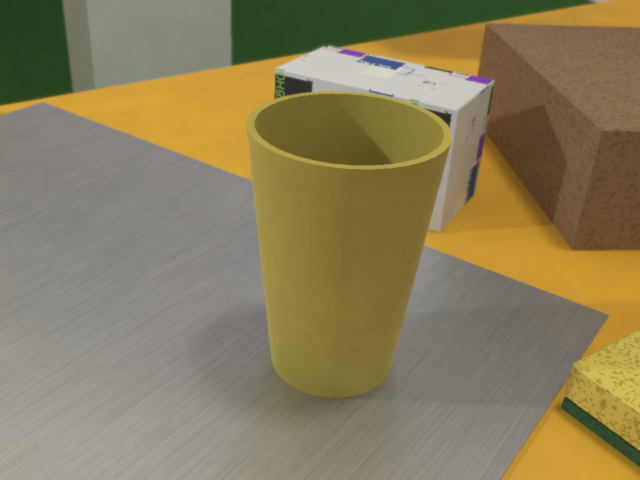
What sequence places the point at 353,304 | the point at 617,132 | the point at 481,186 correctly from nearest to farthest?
1. the point at 353,304
2. the point at 617,132
3. the point at 481,186

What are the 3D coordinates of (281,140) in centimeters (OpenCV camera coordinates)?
(-1.6, -4.0, 30.8)

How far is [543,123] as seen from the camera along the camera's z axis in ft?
1.549

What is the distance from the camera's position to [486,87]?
441mm

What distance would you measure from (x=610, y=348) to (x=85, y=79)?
1.855 metres

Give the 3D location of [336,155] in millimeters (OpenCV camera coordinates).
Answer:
(7, -36, 323)

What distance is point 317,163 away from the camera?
251 mm

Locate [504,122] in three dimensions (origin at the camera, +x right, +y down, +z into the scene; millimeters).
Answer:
(132, -84, 541)

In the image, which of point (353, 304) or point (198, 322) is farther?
point (198, 322)

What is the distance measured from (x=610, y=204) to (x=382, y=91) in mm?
141

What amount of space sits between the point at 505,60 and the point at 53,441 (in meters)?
0.400

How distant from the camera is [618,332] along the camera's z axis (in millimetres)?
367

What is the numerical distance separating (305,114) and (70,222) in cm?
18.3

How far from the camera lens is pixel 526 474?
28.5 cm

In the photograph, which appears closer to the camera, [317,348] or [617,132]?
[317,348]

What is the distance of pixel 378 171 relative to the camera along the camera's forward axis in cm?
25.1

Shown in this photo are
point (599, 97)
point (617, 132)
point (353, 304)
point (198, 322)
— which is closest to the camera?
point (353, 304)

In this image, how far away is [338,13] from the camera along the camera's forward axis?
4.356 m

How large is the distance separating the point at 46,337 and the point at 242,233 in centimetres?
12.8

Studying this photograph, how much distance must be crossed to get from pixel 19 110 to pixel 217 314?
30.5cm

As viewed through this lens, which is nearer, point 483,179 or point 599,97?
point 599,97

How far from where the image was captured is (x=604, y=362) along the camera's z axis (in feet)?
1.003

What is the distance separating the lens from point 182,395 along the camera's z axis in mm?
310
